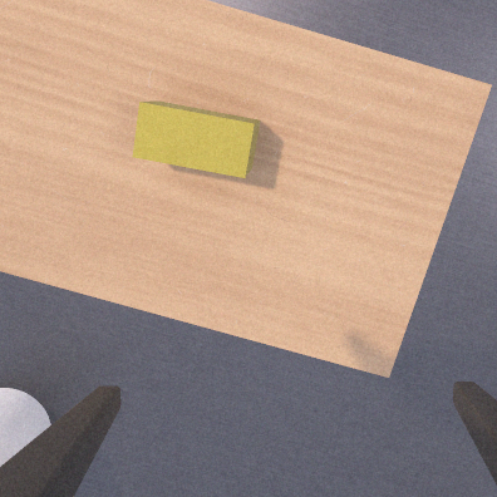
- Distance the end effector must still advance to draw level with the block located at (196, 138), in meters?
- 0.155 m
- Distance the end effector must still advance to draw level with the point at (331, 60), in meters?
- 0.187 m
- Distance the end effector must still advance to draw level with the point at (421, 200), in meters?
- 0.188 m
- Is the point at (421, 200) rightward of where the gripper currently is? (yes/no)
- Yes
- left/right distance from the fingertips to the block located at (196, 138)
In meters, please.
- Left: 0.052 m
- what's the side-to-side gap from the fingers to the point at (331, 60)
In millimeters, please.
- Right: 28 mm
